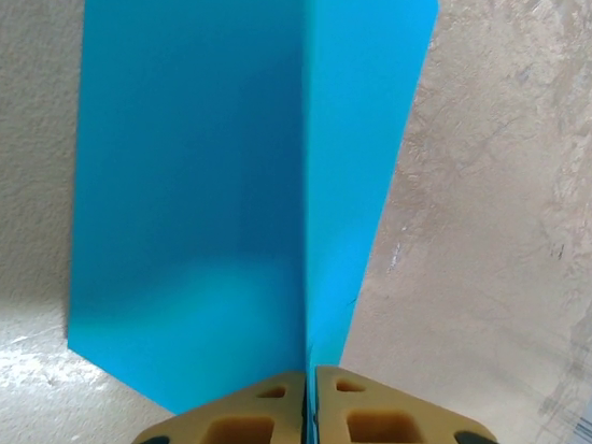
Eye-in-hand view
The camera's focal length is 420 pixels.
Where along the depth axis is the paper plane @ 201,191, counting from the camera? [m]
approximately 0.102 m

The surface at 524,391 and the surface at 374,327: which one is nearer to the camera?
the surface at 374,327

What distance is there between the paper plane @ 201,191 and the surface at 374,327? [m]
approximately 0.103 m

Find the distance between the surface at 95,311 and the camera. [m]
approximately 0.096 m

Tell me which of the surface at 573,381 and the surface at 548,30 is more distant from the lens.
the surface at 573,381

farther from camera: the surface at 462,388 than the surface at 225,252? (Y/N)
Y

